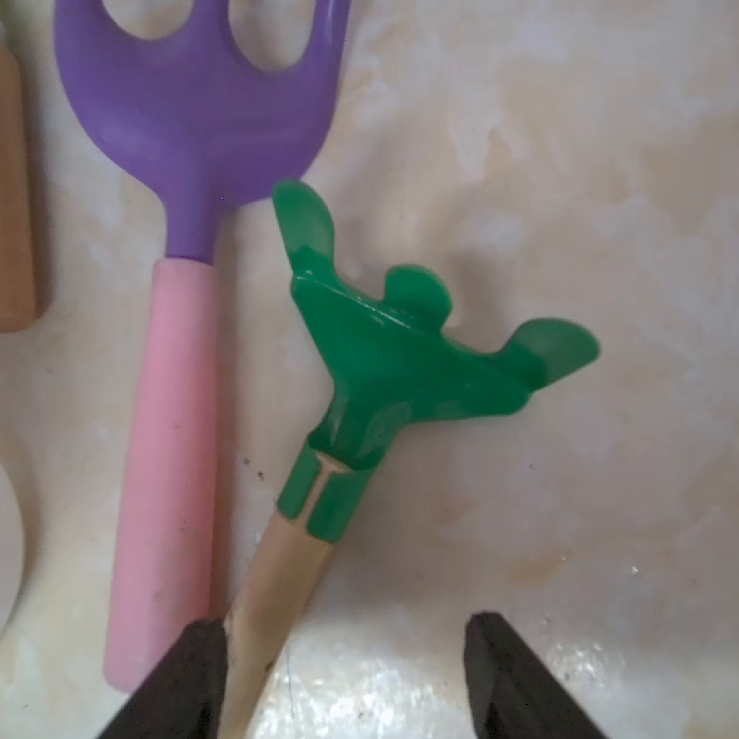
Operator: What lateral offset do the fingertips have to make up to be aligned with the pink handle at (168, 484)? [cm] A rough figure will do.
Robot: 5 centimeters to the left, approximately.
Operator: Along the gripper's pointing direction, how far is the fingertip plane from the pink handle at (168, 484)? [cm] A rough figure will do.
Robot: Roughly 3 centimeters.
